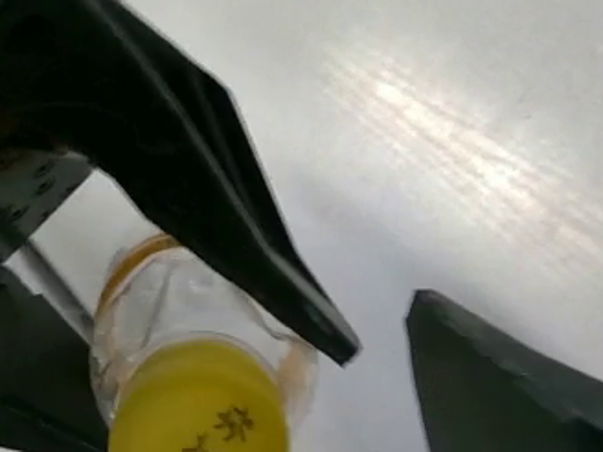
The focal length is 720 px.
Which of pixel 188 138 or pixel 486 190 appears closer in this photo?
pixel 188 138

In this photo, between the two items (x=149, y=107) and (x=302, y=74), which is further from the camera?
(x=302, y=74)

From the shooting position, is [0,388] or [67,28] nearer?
[67,28]

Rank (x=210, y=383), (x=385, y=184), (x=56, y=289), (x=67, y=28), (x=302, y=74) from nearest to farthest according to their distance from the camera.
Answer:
(x=67, y=28) → (x=210, y=383) → (x=385, y=184) → (x=302, y=74) → (x=56, y=289)

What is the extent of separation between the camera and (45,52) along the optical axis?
105mm

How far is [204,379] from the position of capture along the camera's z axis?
0.12m

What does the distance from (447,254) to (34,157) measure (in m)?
0.23

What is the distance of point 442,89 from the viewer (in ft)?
1.20

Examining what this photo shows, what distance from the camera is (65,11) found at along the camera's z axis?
10.2cm

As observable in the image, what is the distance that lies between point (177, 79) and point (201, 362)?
0.05 meters

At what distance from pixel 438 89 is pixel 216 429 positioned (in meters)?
0.27

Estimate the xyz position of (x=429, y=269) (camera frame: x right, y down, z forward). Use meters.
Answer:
(0.060, 0.021, 0.354)

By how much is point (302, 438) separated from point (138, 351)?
9.32 inches

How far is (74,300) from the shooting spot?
0.44m

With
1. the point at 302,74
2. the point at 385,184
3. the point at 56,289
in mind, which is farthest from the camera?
the point at 56,289

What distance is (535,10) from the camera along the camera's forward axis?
1.150ft

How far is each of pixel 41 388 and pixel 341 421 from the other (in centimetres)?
23.1

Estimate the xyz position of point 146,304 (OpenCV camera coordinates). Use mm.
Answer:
(-36, 18, 164)

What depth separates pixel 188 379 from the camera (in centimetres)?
12.5

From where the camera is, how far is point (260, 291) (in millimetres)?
153

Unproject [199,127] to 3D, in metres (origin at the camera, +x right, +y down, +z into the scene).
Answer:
(-0.020, -0.019, 0.140)

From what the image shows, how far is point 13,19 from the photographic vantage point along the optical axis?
9.7 cm
